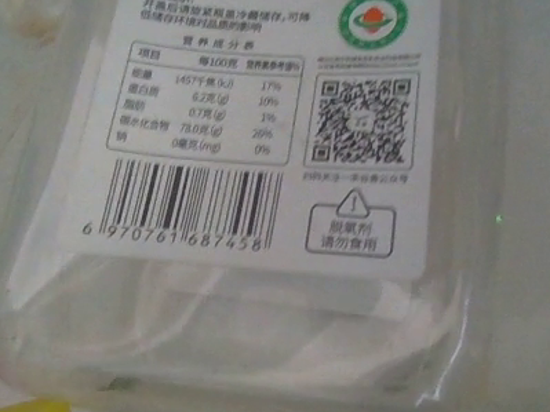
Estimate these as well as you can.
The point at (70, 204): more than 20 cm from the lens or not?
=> no
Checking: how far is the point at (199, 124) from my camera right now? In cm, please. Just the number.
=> 9.9
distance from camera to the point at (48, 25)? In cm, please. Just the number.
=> 17.4
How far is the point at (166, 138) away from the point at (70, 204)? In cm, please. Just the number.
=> 2.0
